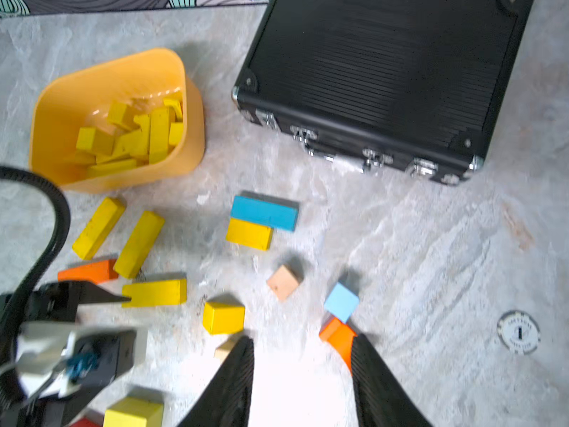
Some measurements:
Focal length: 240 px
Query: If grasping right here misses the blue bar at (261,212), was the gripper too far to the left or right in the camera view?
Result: Right
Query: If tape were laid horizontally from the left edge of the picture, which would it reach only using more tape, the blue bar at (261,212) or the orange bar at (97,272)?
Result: The blue bar
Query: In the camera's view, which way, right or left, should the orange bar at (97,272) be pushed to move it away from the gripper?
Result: Left
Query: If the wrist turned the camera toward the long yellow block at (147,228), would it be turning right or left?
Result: Left
